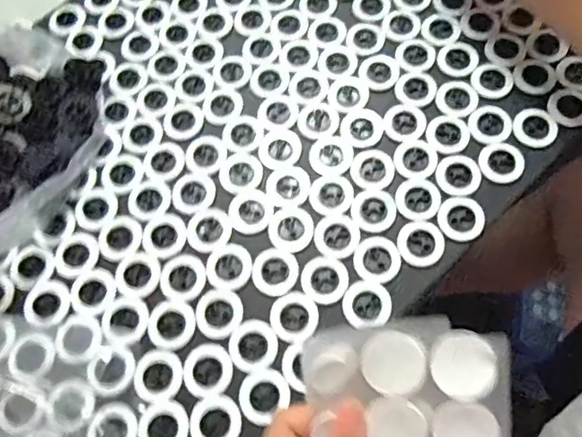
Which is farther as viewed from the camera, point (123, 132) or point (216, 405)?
point (123, 132)

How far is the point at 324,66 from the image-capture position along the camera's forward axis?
40.1 cm

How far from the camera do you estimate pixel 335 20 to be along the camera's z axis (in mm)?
417

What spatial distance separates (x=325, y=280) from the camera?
33.5cm

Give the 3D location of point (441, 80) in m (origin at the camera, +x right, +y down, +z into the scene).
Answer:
(0.106, -0.097, 0.387)

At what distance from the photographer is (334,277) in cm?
33.6

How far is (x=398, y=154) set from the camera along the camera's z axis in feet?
1.205

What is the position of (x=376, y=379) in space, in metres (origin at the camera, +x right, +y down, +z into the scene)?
(0.039, 0.073, 0.252)

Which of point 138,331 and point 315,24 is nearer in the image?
point 138,331

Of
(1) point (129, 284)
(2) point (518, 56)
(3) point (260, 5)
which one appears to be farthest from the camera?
(3) point (260, 5)

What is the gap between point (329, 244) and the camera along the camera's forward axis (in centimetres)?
34.6

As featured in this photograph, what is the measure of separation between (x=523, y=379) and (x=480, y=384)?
417 mm

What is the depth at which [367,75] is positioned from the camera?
39.4 cm

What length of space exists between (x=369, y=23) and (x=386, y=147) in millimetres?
107

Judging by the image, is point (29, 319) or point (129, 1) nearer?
point (29, 319)

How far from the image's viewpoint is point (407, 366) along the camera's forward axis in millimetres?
246

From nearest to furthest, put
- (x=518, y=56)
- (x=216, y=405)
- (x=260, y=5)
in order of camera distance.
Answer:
(x=216, y=405), (x=518, y=56), (x=260, y=5)

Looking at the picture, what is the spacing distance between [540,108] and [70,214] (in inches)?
12.61

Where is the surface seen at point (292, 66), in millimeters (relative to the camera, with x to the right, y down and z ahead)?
(1, -110, 403)

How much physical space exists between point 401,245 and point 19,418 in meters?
0.240

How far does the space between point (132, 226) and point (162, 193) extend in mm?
28

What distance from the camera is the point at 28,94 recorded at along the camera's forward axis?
0.401m

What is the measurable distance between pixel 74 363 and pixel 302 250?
14.8 centimetres
